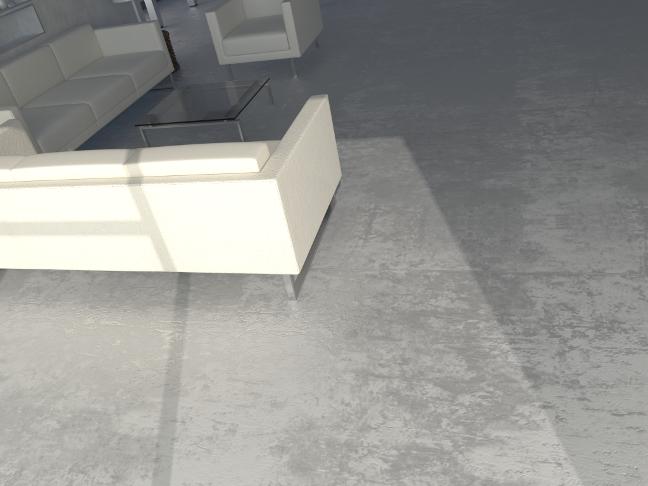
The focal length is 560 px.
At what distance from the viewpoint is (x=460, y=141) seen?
3.27 meters

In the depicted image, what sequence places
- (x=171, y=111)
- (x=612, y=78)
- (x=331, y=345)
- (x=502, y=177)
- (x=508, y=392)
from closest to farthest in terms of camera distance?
(x=508, y=392) → (x=331, y=345) → (x=502, y=177) → (x=612, y=78) → (x=171, y=111)

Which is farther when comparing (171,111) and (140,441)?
(171,111)

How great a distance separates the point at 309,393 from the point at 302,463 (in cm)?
27

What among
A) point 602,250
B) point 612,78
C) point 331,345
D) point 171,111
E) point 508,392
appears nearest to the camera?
point 508,392

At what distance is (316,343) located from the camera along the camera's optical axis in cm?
213

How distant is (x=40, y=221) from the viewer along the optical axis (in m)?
2.43

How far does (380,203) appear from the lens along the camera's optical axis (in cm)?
287

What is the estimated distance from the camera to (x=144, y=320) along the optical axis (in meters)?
2.43

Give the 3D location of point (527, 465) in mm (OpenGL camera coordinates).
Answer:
(578, -632, -1595)

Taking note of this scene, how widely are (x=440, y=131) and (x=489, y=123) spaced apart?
29 cm

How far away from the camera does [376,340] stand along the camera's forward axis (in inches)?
82.4

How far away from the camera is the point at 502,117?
3436mm

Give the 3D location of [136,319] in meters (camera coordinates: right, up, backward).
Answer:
(-0.82, -0.34, -2.45)

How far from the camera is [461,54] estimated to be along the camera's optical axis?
14.7ft

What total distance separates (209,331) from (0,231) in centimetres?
110

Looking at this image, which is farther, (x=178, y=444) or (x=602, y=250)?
(x=602, y=250)

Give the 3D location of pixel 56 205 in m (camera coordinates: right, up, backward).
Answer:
(-1.12, 0.16, -2.34)

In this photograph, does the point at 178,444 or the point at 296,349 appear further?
the point at 296,349

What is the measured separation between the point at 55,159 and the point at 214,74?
3.11m

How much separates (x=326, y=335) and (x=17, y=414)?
1196mm

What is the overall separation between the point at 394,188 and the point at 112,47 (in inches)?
129

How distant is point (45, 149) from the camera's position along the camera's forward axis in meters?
3.55
